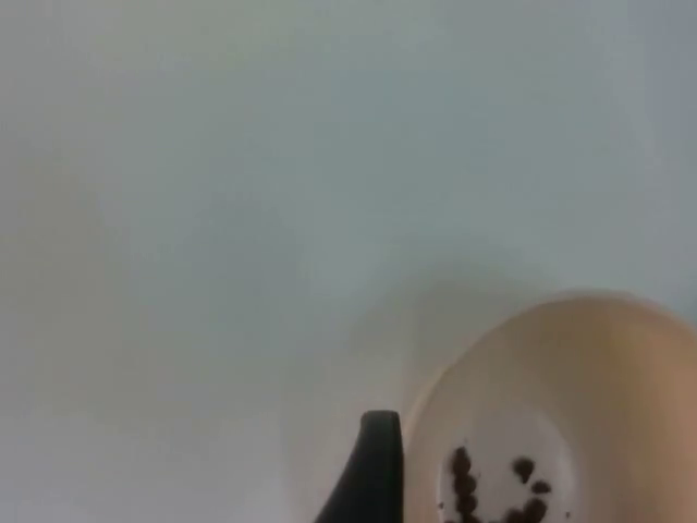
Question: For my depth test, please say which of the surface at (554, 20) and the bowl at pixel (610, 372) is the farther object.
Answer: The surface at (554, 20).

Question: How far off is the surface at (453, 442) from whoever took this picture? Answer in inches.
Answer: Roughly 10.9 inches.

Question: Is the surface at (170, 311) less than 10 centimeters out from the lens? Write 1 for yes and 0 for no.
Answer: 0

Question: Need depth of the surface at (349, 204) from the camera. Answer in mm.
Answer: Roughly 286 millimeters.

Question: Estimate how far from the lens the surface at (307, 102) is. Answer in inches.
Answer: Roughly 11.3 inches.

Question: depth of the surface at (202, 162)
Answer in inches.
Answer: Roughly 10.7 inches.

